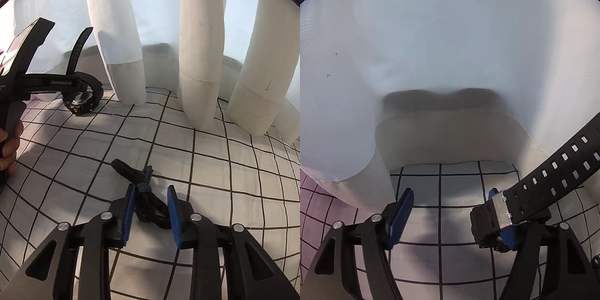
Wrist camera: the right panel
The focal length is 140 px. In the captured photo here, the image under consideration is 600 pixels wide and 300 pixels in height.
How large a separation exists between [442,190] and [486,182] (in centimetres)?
6.0

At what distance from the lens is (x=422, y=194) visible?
17.0 centimetres

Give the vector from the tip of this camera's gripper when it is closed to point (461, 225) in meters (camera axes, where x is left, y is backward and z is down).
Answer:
(-0.012, -0.012, 0.045)

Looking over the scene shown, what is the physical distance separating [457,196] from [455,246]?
0.062 meters

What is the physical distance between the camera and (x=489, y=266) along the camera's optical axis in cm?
10.6

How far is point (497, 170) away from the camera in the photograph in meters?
0.197

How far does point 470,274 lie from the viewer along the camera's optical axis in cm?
10.0

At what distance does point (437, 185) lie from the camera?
179mm

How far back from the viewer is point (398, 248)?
11.9 cm

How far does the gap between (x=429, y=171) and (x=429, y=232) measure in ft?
0.280

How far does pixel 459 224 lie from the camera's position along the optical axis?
0.142 metres

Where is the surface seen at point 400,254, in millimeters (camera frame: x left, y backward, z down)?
(54, -114, 111)

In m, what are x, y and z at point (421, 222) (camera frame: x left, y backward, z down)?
(0.033, -0.144, 0.082)

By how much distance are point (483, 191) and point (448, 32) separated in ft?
0.582

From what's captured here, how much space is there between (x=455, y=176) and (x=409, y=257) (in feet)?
0.397

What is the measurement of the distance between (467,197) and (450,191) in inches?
0.92

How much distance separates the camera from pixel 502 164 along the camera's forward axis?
0.674 ft

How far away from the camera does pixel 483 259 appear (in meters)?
0.112

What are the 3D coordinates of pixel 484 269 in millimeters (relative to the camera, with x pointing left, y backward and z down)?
(-36, -104, 122)
